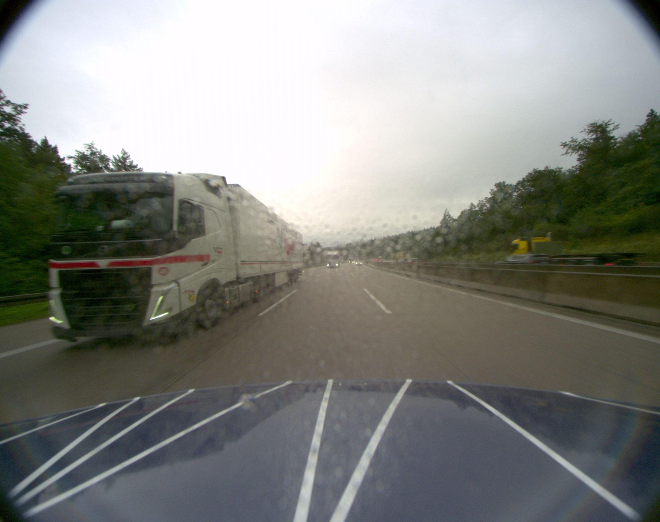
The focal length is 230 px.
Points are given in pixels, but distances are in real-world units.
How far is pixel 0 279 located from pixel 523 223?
3166 inches

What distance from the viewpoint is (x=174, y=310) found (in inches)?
174

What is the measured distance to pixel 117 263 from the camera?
426 cm

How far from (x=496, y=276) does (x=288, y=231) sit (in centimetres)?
1097

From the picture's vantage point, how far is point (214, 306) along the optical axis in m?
5.77

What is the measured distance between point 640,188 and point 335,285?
50.7 m

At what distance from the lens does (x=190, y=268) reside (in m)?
4.87

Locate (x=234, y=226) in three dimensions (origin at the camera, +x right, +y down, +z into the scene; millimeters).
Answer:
(-2983, -1136, 7160)

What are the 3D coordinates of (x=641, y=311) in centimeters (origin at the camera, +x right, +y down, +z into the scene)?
(686, 106, 513)

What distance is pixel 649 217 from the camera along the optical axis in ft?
81.0

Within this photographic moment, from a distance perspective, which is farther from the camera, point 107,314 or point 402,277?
point 402,277

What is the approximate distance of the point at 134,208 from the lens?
4.82 metres

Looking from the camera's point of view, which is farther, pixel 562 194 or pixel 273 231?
pixel 562 194

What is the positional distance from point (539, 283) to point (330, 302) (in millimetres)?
7154

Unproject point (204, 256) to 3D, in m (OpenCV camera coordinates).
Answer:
(-2.95, -0.16, 5.39)

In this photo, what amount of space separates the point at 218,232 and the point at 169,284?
7.10ft

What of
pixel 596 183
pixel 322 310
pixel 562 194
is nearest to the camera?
pixel 322 310

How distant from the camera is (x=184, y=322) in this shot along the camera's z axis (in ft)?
15.2

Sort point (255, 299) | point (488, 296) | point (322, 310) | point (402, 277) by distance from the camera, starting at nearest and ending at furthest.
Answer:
1. point (322, 310)
2. point (255, 299)
3. point (488, 296)
4. point (402, 277)

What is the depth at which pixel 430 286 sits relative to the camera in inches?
558

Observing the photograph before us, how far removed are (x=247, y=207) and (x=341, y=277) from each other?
16058mm

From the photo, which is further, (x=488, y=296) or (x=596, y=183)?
(x=596, y=183)

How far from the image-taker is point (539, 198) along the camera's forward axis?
2742 inches
